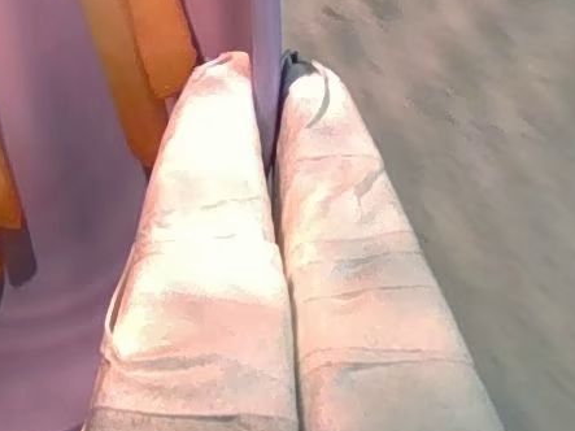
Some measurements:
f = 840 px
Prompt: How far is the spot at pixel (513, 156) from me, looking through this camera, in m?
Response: 0.267

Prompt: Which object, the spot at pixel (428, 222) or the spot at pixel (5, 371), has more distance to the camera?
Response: spot at pixel (428, 222)

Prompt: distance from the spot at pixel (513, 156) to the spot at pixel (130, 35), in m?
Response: 0.160

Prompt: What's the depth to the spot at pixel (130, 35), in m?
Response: 0.139

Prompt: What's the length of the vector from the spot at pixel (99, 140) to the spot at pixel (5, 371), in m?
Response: 0.055

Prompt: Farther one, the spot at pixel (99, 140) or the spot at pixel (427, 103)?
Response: spot at pixel (427, 103)

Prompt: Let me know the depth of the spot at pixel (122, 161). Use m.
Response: 0.158

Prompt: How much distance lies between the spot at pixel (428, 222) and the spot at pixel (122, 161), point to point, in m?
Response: 0.149

